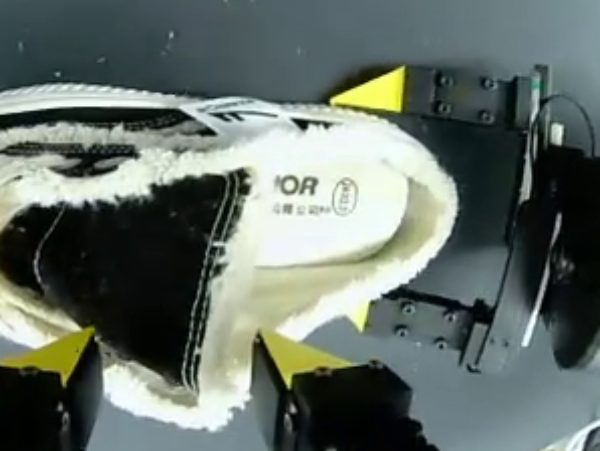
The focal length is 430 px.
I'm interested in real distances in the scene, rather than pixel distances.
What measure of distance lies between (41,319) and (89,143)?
60 mm

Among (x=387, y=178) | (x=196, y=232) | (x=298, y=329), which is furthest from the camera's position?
(x=387, y=178)

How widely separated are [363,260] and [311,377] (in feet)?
0.37

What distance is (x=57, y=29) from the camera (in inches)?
6.24

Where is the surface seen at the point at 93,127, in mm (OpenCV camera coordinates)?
(-70, -33, 130)

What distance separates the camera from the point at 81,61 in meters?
0.17

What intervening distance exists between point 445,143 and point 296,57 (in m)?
0.09

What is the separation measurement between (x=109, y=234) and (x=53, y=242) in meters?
0.02

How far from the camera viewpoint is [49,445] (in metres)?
0.06

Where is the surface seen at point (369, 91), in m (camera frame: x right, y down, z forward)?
(0.033, -0.057, 0.180)

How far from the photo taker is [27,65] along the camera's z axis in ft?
0.53

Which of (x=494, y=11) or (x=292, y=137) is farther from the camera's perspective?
(x=494, y=11)

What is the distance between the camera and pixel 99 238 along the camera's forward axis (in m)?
0.11

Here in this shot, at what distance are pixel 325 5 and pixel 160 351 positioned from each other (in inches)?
6.44

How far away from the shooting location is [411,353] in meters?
0.25

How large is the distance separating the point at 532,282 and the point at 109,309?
0.16 m

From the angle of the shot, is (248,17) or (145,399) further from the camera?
(248,17)

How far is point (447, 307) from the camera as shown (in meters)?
0.19

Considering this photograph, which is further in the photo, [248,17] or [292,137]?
[248,17]

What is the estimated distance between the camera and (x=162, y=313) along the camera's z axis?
10.8cm

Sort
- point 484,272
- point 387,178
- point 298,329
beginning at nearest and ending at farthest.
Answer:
point 298,329 → point 387,178 → point 484,272

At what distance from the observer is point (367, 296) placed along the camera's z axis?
0.18m

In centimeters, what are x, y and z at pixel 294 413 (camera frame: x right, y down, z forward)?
(0.1, 3.7, 8.0)
